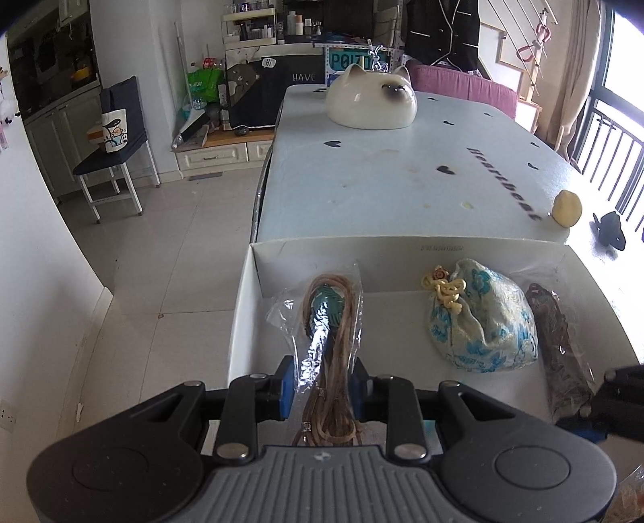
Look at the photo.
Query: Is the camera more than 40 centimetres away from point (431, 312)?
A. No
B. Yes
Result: A
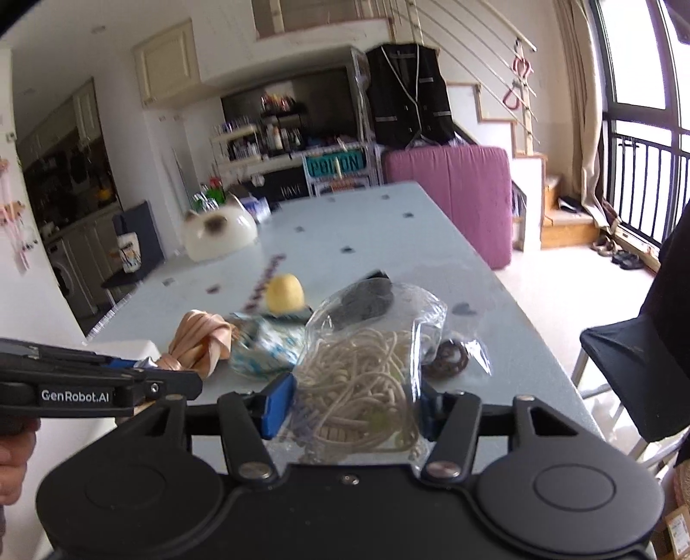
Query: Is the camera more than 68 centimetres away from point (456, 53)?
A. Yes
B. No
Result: A
